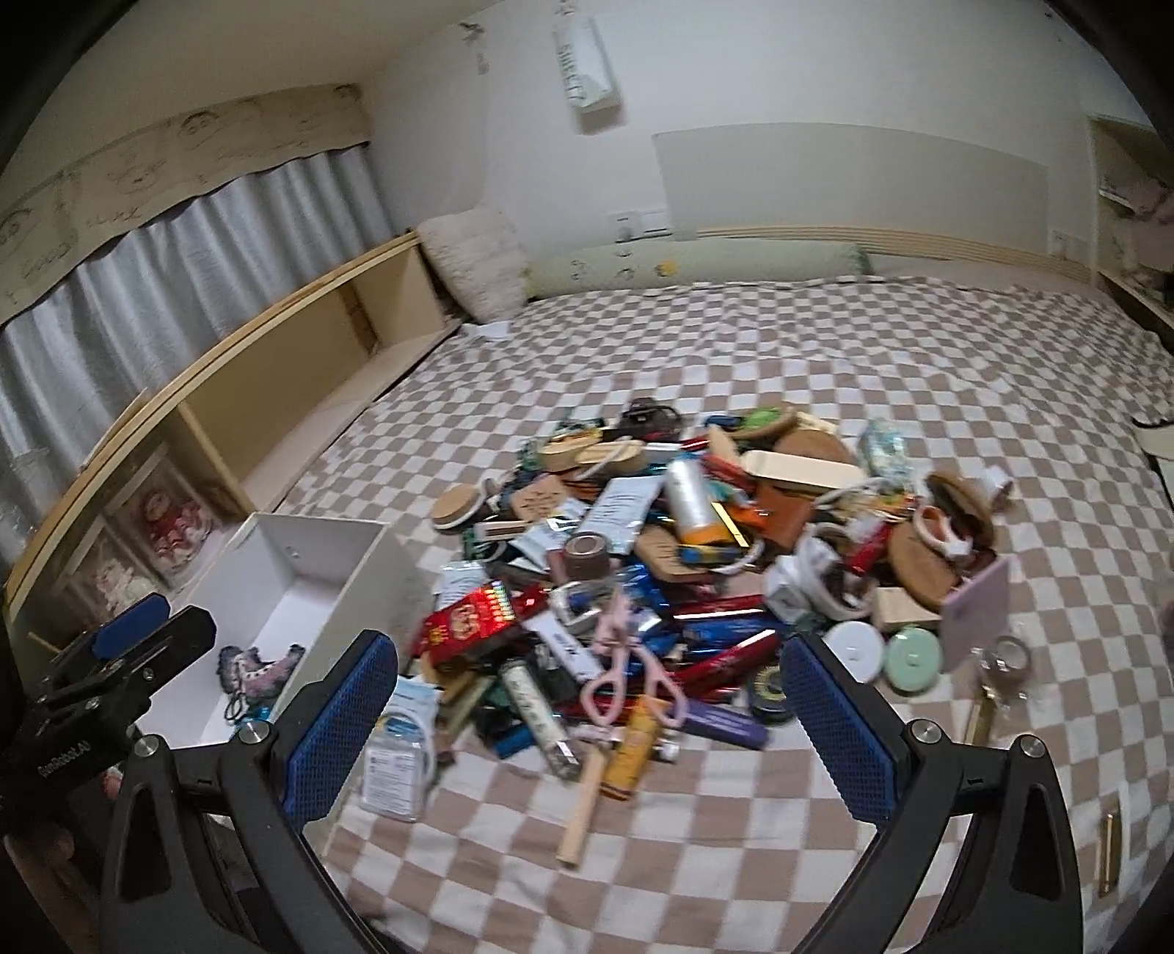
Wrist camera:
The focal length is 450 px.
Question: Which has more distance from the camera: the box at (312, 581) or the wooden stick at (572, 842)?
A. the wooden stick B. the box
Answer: B. the box

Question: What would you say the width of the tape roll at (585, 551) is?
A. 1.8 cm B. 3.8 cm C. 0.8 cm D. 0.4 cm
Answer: B. 3.8 cm

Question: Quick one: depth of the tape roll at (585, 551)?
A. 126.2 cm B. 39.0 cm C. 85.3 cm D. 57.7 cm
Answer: B. 39.0 cm

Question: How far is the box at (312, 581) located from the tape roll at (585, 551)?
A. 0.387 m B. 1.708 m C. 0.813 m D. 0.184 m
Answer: A. 0.387 m

